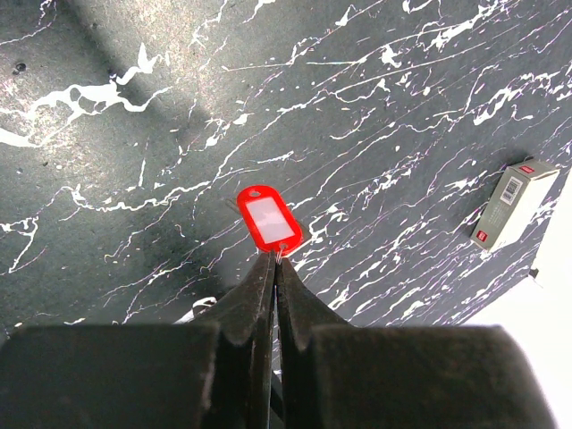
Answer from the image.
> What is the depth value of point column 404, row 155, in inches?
11.9 inches
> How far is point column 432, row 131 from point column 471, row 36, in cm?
7.6 centimetres
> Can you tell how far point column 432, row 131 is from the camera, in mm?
302 millimetres
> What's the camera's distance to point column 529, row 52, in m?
0.299 metres
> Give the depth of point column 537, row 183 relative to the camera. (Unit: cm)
38.9 centimetres
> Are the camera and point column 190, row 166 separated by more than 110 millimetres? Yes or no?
yes
